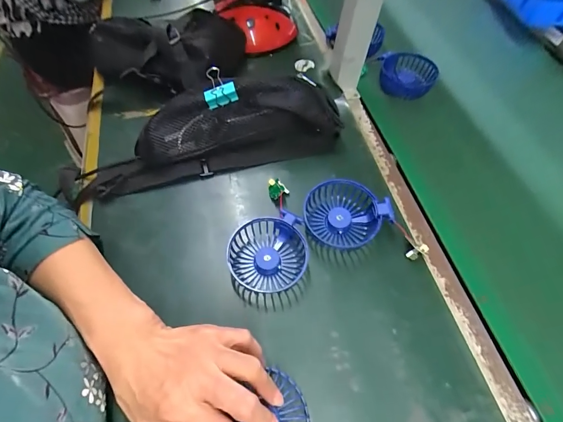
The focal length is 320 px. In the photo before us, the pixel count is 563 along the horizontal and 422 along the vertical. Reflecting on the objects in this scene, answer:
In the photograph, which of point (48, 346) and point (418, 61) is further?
point (418, 61)

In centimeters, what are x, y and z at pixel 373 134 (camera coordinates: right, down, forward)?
(13.5, -11.5, 48.4)

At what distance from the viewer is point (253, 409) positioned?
228 mm

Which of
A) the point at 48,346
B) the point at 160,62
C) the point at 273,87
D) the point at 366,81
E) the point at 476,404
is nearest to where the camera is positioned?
the point at 48,346

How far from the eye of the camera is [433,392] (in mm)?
313

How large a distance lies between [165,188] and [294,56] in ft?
1.26

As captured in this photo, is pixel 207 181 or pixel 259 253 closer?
pixel 259 253

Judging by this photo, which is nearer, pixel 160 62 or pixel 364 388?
pixel 364 388

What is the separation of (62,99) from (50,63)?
0.360 feet

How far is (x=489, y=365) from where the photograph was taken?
0.33 meters

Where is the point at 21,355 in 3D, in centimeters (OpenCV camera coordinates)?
(-19.0, 10.5, 21.6)

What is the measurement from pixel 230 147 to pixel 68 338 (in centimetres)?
29.2

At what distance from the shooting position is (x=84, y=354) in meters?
0.27

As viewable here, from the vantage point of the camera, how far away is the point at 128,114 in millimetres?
504

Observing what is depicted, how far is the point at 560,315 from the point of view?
662 mm

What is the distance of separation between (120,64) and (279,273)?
537 mm

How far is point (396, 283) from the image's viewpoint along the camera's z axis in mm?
366

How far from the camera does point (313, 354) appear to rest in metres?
0.33

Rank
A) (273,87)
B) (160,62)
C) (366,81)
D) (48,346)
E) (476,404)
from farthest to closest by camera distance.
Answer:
(366,81), (160,62), (273,87), (476,404), (48,346)

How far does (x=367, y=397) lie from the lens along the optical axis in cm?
30.9

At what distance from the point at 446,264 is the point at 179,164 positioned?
0.36m

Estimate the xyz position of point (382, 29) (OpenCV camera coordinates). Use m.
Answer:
(0.178, -0.326, 0.584)

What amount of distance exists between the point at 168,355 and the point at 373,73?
20.70 inches
